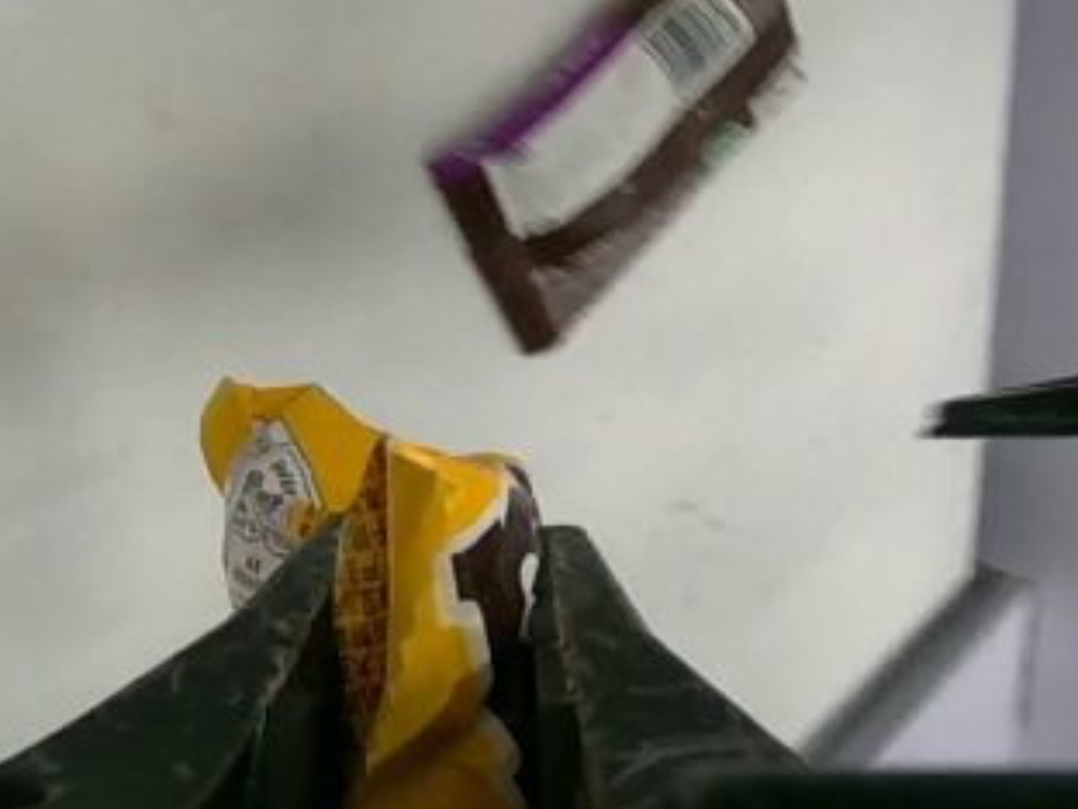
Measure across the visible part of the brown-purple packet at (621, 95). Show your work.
Real size ≈ 4.7 cm
Opposite edges: (574, 44), (701, 181)
Size in pixels = √((701 - 574)² + (181 - 44)²) = 187 px
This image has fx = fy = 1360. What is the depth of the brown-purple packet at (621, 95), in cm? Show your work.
Distance = focal length · real size / size in pixels = 1360 · 4.7 / 187 = 34.2 cm
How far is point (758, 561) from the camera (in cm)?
47.0
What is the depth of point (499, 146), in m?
0.306
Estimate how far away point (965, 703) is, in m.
0.661
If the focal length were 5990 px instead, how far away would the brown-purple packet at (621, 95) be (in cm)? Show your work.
Distance = focal length · real size / size in pixels = 5990 · 4.7 / 187 = 150.6 cm
